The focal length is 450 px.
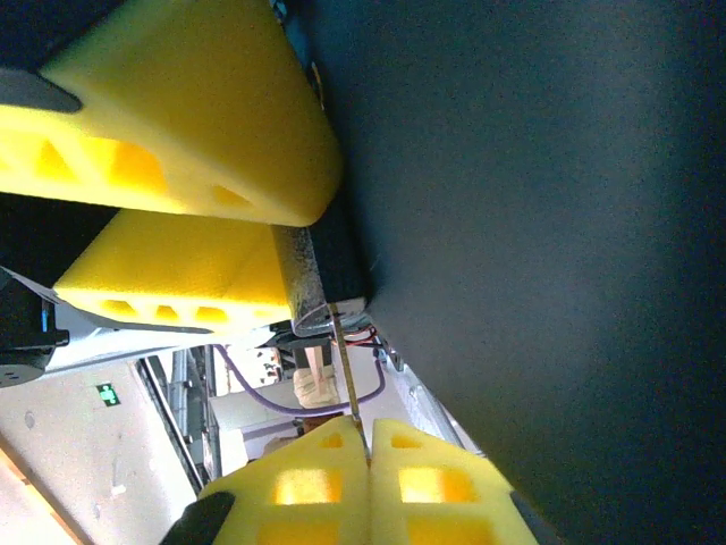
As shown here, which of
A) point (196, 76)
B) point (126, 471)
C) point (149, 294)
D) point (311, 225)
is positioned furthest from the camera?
point (126, 471)

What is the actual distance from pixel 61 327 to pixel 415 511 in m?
0.38

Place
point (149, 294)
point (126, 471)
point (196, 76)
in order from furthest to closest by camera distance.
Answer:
point (126, 471)
point (149, 294)
point (196, 76)

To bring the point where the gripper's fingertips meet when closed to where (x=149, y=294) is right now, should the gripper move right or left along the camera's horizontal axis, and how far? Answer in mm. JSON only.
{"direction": "left", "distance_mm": 51}

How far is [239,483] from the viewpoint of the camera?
66mm

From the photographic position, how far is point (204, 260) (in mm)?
107

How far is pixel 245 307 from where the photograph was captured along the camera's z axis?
0.10 m

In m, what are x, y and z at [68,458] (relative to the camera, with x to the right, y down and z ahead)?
(-2.602, 1.590, 3.860)

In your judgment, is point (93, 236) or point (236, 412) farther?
point (236, 412)

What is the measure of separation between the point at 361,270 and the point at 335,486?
36 mm

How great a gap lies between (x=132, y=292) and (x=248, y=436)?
6.91 meters

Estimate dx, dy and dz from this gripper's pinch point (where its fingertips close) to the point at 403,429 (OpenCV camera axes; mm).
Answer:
(6, -6, -9)

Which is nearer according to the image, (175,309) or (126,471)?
(175,309)

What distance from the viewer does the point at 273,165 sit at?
0.07 metres

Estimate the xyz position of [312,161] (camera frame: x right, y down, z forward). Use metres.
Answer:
(-0.008, -0.018, 0.070)

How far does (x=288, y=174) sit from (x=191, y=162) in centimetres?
1.4

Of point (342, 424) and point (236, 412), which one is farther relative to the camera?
point (236, 412)

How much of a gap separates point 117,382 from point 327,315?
575.6 cm

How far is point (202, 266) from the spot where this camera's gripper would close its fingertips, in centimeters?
5.6

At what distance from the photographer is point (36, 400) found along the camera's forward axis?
12.489 ft

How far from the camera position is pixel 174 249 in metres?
0.11

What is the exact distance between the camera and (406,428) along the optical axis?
3.31 inches

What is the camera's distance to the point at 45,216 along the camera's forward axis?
0.370 feet

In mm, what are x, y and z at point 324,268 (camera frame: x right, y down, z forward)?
(-7, -2, 78)

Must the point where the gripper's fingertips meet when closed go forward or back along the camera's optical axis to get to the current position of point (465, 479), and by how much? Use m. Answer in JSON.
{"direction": "back", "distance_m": 0.024}

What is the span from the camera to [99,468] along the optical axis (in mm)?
4149

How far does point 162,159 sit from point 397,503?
2.25 inches
